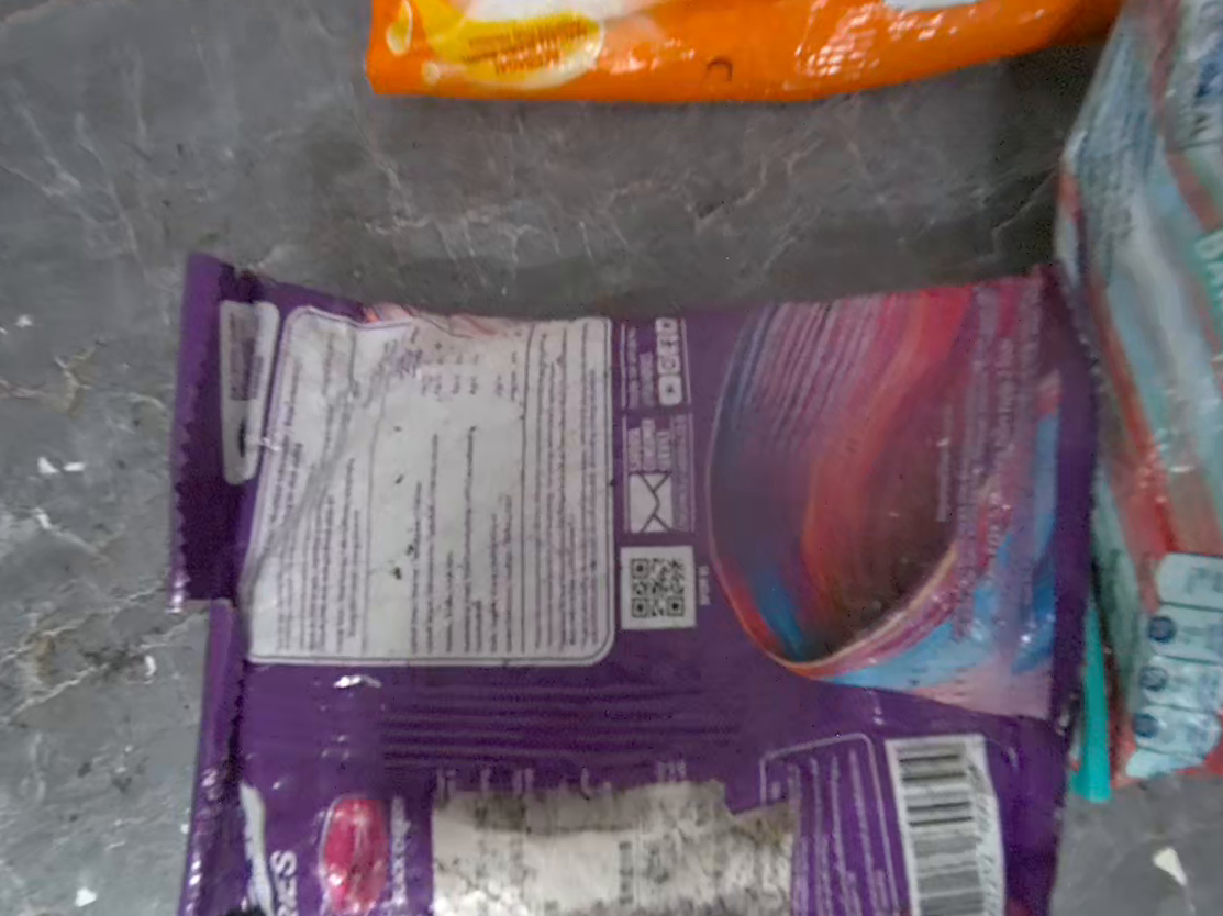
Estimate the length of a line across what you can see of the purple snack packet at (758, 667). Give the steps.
True size ≈ 14.2 cm
Edge pixels: (206, 657), (1076, 673)
Size in pixels = sqrt((1076 - 206)^2 + (673 - 657)^2) = 870 px
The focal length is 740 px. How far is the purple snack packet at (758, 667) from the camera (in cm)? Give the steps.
Distance = focal length * true size / size in pixels = 740 * 14.2 / 870 = 12.1 cm
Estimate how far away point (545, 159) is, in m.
0.146
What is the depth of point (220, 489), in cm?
12.0
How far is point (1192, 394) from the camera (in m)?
0.120
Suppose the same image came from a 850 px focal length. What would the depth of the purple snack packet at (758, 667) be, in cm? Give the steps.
Distance = focal length * true size / size in pixels = 850 * 14.2 / 870 = 13.9 cm
